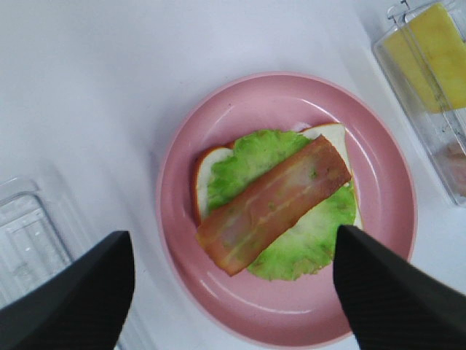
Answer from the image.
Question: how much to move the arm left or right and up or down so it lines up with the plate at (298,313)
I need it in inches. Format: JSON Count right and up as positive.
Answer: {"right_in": 2.2, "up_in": -5.6}

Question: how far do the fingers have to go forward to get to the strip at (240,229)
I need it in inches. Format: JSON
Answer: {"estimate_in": 4.9}

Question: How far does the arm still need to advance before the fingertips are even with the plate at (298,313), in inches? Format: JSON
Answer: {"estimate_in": 4.8}

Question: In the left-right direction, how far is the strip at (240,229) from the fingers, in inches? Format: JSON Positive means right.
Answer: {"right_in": 0.3}

